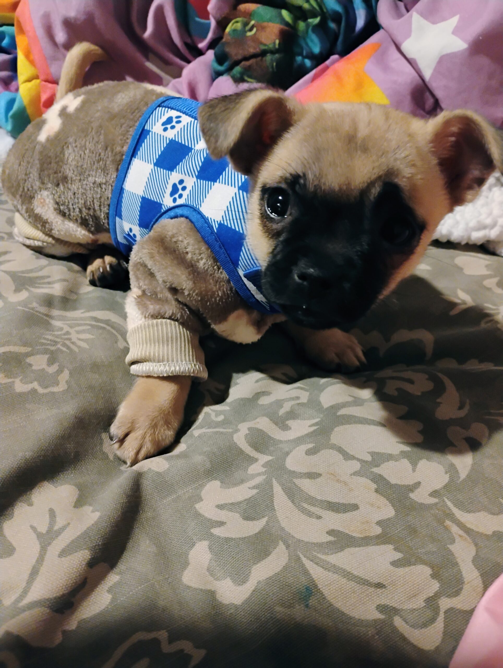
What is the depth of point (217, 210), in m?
0.375
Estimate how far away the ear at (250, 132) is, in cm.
36.2
